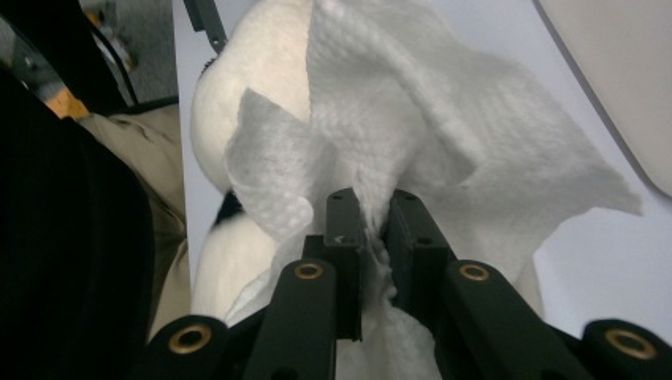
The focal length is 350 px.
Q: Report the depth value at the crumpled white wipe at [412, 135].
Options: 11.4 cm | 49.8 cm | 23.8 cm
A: 11.4 cm
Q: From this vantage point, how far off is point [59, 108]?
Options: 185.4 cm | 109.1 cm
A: 109.1 cm
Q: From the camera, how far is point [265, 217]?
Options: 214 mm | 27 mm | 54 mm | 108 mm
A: 108 mm
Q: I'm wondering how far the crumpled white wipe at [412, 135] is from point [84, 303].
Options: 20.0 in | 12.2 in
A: 12.2 in
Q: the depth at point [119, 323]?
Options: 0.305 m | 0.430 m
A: 0.305 m
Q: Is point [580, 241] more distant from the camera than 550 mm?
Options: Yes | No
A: No
